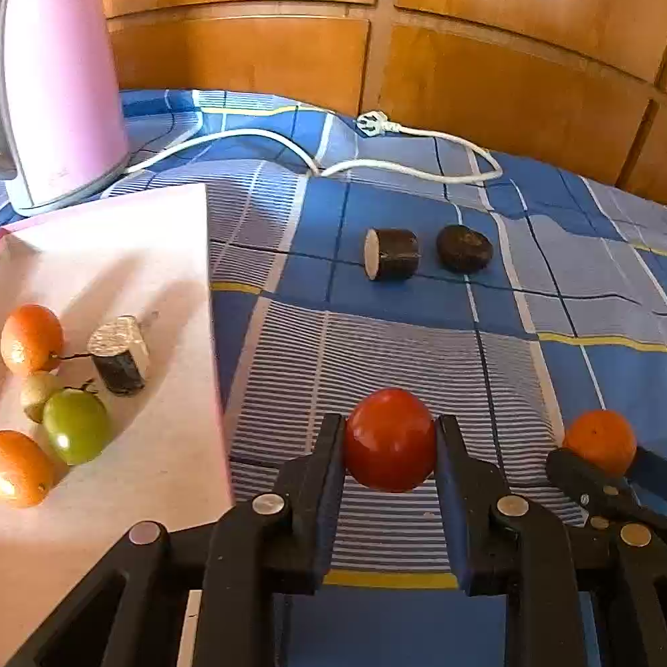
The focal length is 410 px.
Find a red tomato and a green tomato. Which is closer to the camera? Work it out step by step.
Red tomato: pixel (389, 451), depth ≈ 10.3 cm
Green tomato: pixel (73, 418), depth ≈ 13.0 cm
Compare the depths: 10.3 < 13.0
Closer to the camera: red tomato
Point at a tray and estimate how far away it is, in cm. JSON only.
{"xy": [148, 273], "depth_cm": 23.1}
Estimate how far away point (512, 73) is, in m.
0.414
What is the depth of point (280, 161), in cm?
37.0
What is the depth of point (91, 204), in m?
0.235
